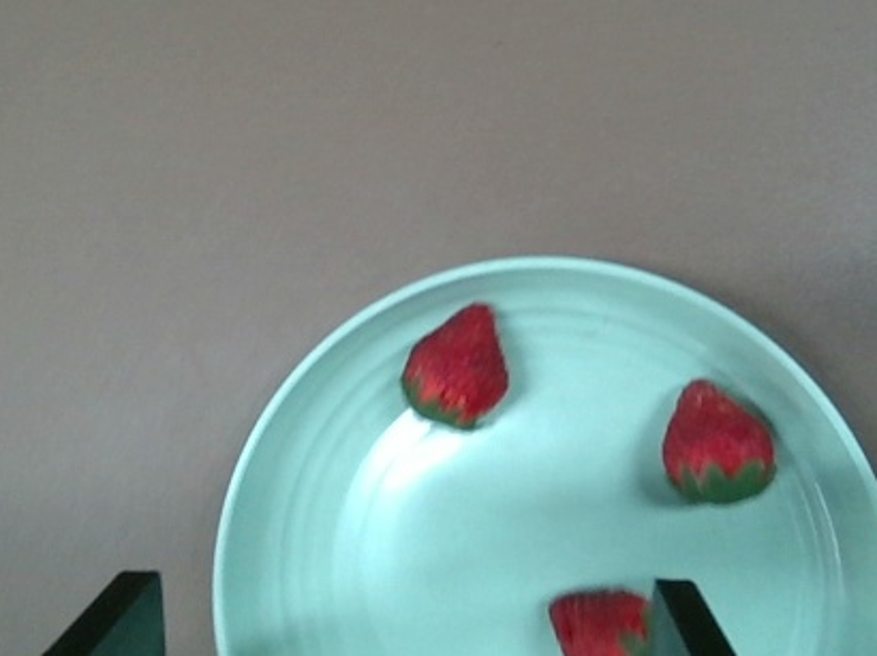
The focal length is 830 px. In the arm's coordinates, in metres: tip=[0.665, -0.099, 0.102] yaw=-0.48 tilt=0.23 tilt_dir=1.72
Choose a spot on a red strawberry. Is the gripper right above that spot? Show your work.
Red strawberry: pixel (456, 381)
Where the gripper would land: (473, 535)
Error right in the picture ≈ 0.000 m
Error up in the picture ≈ 0.050 m
Picture right, in the arm's axes = (cos(yaw), sin(yaw)) = (cos(-0.48), sin(-0.48)) = (0.887, -0.462)
Picture up, in the arm's axes = (-sin(yaw), cos(yaw)) = (0.462, 0.887)
Move = error right × picture right + error up × picture up = 0.000 × (0.887, -0.462) + 0.050 × (0.462, 0.887) = (0.023, 0.044) m
Target = tip + move = (0.665, -0.099) + (0.023, 0.044) = (0.688, -0.055) m
Length of the move = √(0.023² + 0.044²) = 0.050 m
Lined up (within 0.02 m)? 0.050 ≥ 0.02, so no
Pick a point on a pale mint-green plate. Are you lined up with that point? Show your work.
Pale mint-green plate: pixel (394, 548)
Where the gripper would land: (473, 535)
Error right in the picture ≈ -0.026 m
Error up in the picture ≈ -0.004 m
Picture right, in the arm's axes = (cos(yaw), sin(yaw)) = (cos(-0.48), sin(-0.48)) = (0.887, -0.462)
Picture up, in the arm's axes = (-sin(yaw), cos(yaw)) = (0.462, 0.887)
Move = error right × picture right + error up × picture up = -0.026 × (0.887, -0.462) + (-0.004) × (0.462, 0.887) = (-0.025, 0.008) m
Target = tip + move = (0.665, -0.099) + (-0.025, 0.008) = (0.640, -0.091) m
Length of the move = √((-0.025)² + 0.008²) = 0.026 m
Lined up (within 0.02 m)? 0.026 ≥ 0.02, so no
